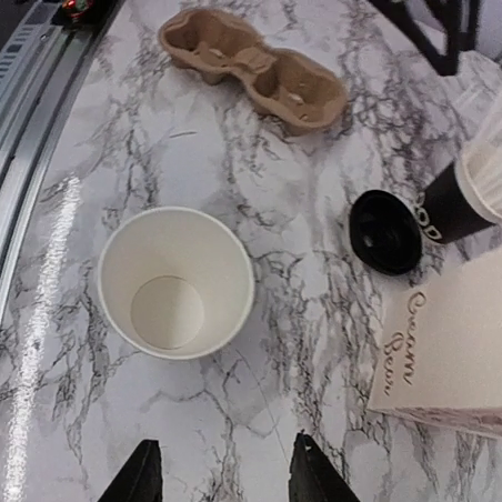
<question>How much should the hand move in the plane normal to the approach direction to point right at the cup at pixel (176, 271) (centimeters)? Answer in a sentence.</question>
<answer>You'd move 3.7 cm left and 5.2 cm down.</answer>
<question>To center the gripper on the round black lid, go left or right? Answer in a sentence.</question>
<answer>It's right for the round black lid.</answer>
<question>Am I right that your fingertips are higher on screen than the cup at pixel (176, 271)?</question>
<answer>No.</answer>
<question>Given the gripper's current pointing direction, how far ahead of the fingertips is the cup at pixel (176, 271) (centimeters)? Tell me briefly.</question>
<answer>About 21.3 cm along the axis.</answer>
